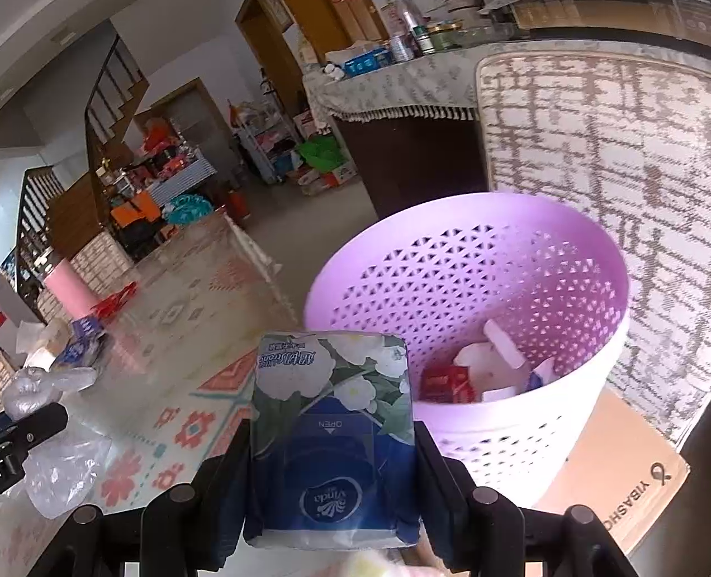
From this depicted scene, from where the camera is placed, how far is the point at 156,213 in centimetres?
252.1

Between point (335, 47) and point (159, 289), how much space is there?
102.93 inches

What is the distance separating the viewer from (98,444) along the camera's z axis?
0.17m

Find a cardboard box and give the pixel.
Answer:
(633, 489)

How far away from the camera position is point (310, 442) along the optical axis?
0.09 m

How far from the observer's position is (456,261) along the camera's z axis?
0.31m

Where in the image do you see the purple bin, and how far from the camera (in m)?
(549, 455), 0.165 m

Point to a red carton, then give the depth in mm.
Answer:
[445,385], 320 mm

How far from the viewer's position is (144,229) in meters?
2.44

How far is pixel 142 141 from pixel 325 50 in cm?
277.6

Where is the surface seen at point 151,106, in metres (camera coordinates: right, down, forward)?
(-2.749, -2.704, 3.723)

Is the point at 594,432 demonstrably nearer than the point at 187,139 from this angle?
Yes

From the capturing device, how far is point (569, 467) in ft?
0.91

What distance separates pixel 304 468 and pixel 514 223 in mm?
259

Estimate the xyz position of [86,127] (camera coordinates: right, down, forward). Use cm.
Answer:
(-346.4, -235.9, 316.9)

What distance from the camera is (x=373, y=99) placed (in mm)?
1167

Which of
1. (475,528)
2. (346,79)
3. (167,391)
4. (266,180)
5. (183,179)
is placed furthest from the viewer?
(266,180)

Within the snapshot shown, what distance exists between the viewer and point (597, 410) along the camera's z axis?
1.024ft

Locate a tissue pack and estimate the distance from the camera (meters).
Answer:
(330,428), 0.095 meters

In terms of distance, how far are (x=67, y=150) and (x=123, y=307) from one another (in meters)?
5.19

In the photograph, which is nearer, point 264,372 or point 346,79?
point 264,372
